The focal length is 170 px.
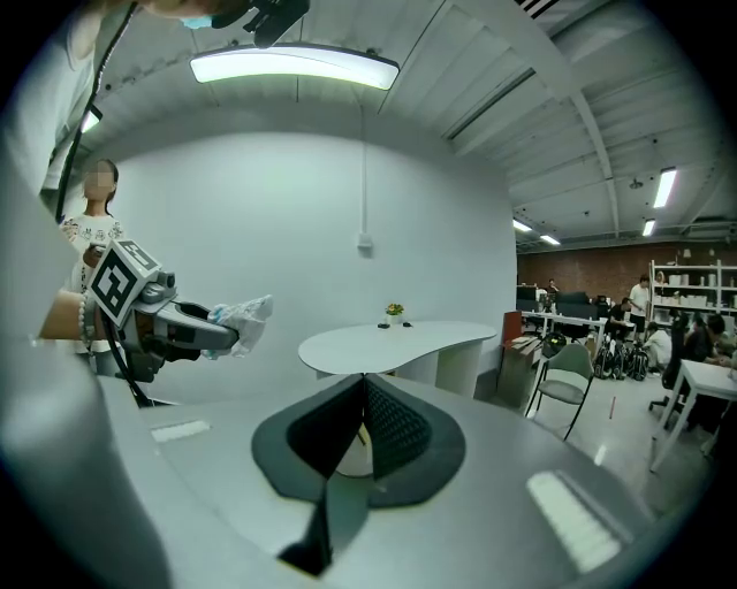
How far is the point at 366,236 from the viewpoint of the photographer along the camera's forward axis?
1.145m

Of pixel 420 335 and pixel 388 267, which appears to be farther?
pixel 388 267

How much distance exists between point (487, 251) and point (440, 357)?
47.78 inches

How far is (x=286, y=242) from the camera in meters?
1.030

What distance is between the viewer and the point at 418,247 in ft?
4.272

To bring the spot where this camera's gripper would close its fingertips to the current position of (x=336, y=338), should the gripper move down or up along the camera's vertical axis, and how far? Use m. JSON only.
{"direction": "down", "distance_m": 0.209}

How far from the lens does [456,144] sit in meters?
1.373

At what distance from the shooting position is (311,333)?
1089 millimetres

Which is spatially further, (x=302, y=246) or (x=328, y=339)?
(x=302, y=246)

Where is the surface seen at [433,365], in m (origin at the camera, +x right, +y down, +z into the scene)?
(0.569, 0.659, 1.387)

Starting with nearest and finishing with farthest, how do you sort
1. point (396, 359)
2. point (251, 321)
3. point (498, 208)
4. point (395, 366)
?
point (251, 321) → point (395, 366) → point (396, 359) → point (498, 208)

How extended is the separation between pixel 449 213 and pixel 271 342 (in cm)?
173.4

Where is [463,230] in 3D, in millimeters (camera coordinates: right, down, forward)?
(881, -543, 1443)

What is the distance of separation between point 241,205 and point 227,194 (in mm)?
142

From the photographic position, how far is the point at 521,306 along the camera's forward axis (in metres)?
3.011

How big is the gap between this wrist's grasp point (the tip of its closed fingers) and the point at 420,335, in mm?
921

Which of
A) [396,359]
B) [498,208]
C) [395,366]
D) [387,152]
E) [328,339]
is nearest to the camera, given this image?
[395,366]

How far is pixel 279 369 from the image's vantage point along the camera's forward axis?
1030mm

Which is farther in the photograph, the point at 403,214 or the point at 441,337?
the point at 403,214

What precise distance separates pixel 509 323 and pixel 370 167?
2.183 meters

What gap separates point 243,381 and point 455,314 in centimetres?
173.3

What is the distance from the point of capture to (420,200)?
1.304 meters

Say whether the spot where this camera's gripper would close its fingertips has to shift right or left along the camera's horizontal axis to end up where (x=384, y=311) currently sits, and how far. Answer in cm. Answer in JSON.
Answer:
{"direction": "right", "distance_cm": 12.2}

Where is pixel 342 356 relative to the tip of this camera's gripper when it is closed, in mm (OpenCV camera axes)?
(-96, 217, 568)

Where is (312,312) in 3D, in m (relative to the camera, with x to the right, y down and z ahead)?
(-0.357, 0.148, 1.089)

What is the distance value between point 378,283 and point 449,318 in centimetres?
72.3

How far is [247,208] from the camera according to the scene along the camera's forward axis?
3.092ft
